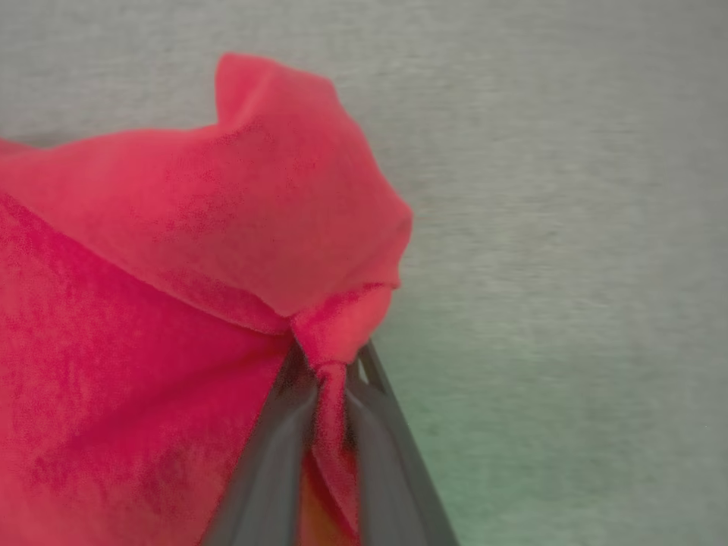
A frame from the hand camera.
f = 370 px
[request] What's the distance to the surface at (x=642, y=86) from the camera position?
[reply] Approximately 0.171 meters.
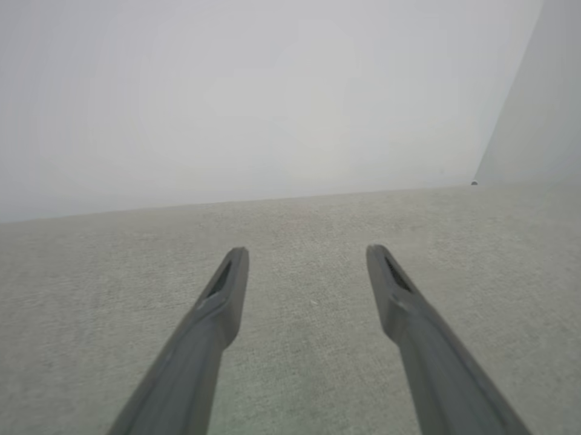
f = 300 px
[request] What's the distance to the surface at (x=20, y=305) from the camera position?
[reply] Approximately 0.220 meters.
